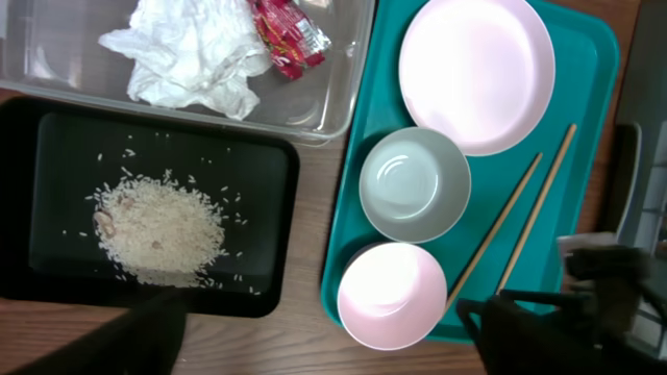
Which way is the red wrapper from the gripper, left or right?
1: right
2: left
2
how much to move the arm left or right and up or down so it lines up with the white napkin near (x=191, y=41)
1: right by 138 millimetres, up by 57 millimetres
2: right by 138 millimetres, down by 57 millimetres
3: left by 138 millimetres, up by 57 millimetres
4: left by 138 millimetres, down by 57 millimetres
3
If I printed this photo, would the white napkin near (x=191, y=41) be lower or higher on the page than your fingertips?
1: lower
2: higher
2
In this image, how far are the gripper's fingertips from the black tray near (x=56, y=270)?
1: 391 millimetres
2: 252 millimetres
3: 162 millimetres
1
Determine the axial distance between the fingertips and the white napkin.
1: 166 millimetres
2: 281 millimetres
2
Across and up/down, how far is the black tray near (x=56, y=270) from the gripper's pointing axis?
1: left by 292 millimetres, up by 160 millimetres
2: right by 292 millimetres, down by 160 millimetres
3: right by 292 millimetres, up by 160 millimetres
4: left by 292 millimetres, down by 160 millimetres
4
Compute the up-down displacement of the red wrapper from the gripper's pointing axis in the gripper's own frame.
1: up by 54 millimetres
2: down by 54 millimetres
1
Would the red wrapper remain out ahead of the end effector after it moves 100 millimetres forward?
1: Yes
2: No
1
